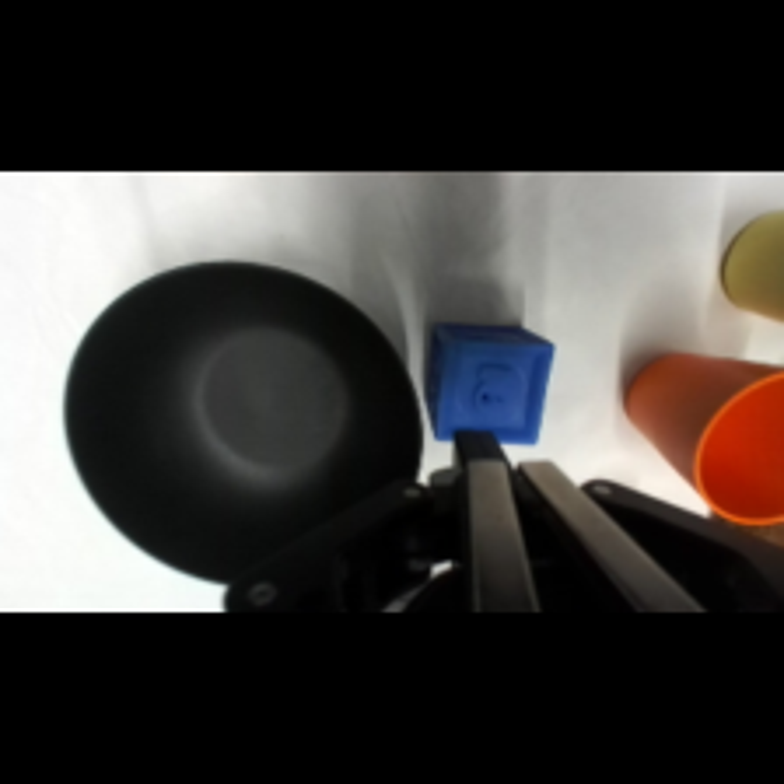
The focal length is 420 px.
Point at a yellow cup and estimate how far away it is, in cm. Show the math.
Location: (754, 260)
Edge pixels: (754, 222), (754, 309)
Size in the image = 309 − 222 = 87 px
Physical size ≈ 4.9 cm
Distance = focal length × physical size ÷ size in the image = 420 × 4.9 ÷ 87 = 23.7 cm
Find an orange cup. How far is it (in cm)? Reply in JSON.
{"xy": [719, 446], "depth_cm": 25.6}
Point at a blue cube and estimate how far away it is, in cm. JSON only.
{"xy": [491, 379], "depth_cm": 21.6}
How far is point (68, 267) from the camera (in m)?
0.242
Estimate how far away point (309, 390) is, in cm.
26.8
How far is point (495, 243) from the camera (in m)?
0.244
